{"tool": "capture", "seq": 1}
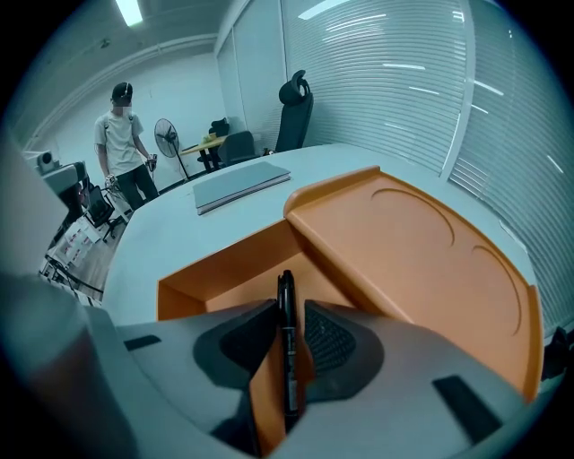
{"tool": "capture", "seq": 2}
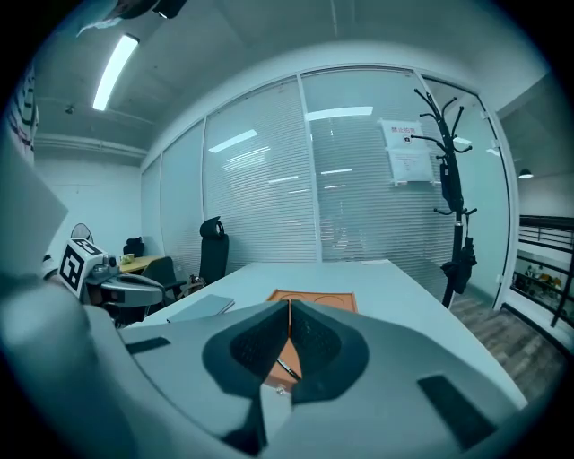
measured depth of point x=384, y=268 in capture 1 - 6.9 centimeters
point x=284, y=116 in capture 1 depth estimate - 76.8 centimeters
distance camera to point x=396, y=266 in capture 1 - 6.8 centimeters
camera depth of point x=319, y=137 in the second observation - 85.1 centimeters
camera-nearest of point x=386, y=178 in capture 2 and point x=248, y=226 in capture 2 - point x=386, y=178 in capture 2
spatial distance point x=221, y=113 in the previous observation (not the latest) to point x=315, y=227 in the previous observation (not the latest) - 323.3 centimeters
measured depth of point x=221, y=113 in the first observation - 194.2 centimeters
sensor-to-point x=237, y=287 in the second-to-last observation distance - 12.8 centimeters
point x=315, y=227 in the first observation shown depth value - 9.4 centimeters
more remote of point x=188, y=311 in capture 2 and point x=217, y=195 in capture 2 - point x=217, y=195 in capture 2
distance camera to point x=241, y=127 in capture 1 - 166.5 centimeters
